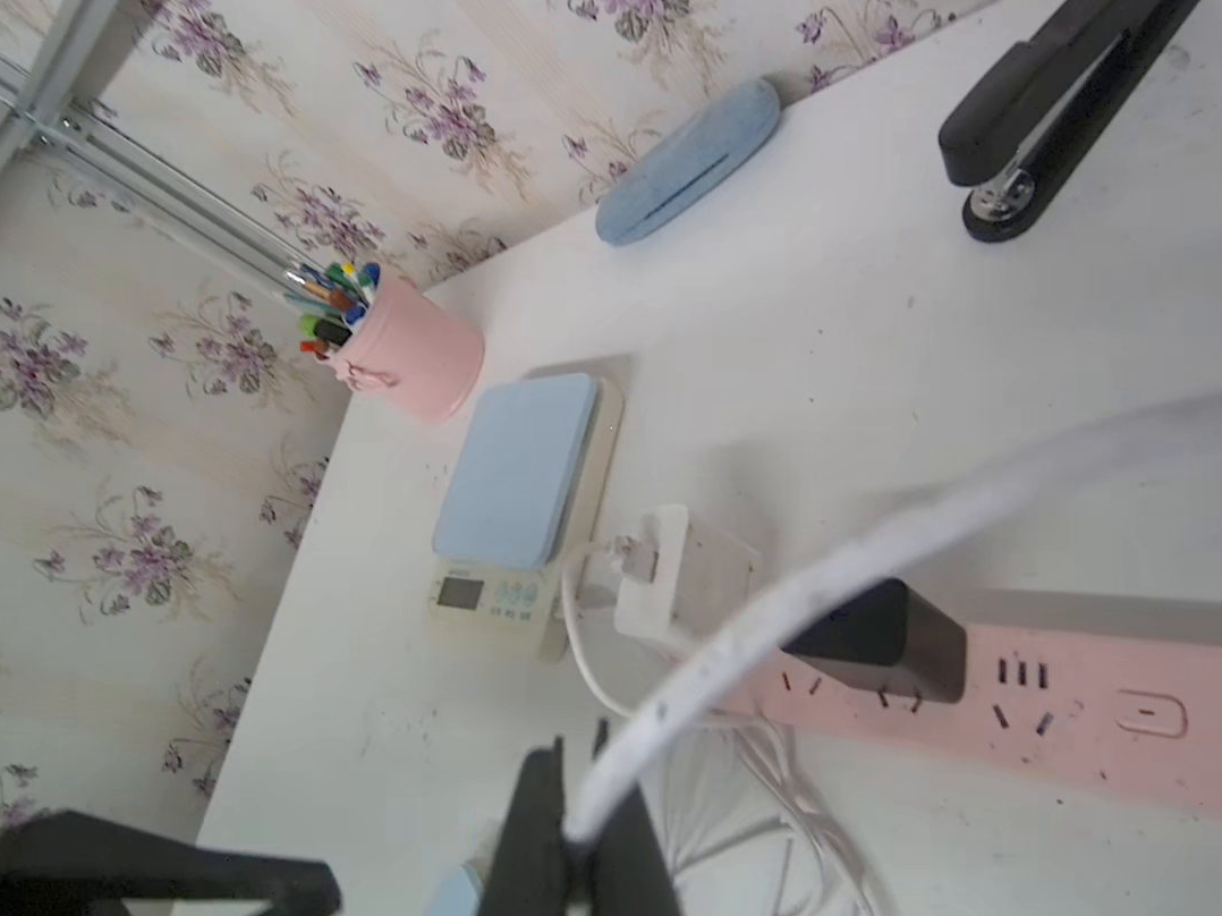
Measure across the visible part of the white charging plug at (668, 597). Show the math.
True size ≈ 5.5 cm
Endpoints: (642, 640), (713, 526)
Size in pixels = √((713 − 642)² + (640 − 526)²) = 134 px
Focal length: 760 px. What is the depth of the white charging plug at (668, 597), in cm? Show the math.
Depth = focal length × true size ÷ size in pixels = 760 × 5.5 ÷ 134 = 31.2 cm
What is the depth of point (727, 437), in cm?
44.5
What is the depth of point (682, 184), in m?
0.555
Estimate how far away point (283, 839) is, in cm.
56.5
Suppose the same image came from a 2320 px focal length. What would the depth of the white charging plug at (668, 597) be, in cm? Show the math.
Depth = focal length × true size ÷ size in pixels = 2320 × 5.5 ÷ 134 = 95.2 cm
